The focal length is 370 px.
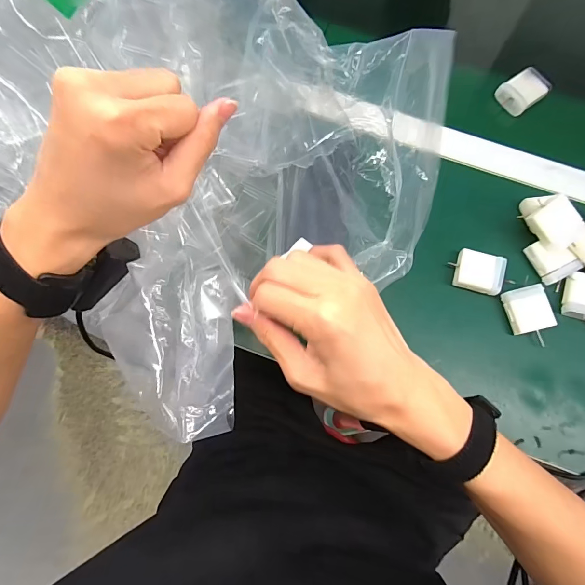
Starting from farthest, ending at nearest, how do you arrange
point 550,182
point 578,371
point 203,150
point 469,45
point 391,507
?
point 469,45
point 391,507
point 550,182
point 578,371
point 203,150

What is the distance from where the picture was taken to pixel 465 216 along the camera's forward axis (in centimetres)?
41.0

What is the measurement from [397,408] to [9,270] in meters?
0.265

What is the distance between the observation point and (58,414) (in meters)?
1.066

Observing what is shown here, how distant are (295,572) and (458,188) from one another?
41.0cm

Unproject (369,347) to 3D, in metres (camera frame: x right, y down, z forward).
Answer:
(0.049, 0.036, 0.229)

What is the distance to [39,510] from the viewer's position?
3.341 feet

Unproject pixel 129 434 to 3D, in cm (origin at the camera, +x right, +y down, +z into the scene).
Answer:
(-47.6, 41.7, 107.1)

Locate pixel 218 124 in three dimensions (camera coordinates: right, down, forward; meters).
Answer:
(-0.046, -0.105, 0.237)

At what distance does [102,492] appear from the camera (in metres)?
1.052

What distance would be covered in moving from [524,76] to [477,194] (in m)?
0.193

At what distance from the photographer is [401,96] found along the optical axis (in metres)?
0.268

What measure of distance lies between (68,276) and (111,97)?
12.0 cm

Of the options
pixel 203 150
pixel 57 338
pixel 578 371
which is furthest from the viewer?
pixel 57 338

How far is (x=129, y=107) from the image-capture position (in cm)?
19.3

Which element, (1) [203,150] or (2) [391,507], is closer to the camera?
(1) [203,150]

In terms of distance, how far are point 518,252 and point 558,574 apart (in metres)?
0.300

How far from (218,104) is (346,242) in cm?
13.8

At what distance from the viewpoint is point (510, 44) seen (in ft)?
5.070

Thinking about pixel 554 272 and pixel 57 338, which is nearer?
pixel 554 272

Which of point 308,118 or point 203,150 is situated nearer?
point 203,150

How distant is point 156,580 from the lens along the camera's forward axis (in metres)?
0.267

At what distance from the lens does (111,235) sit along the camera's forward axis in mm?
240
